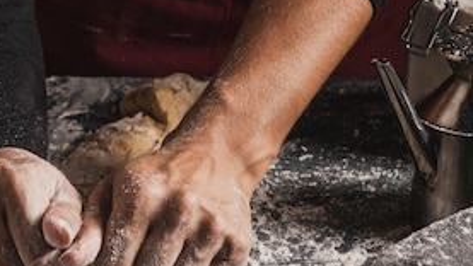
Q: Give the depth of the raw dough @ column 132, row 128 relative to the camera. Use a full sentence.
A: In camera coordinates, the raw dough @ column 132, row 128 has a depth of 1.6 m.
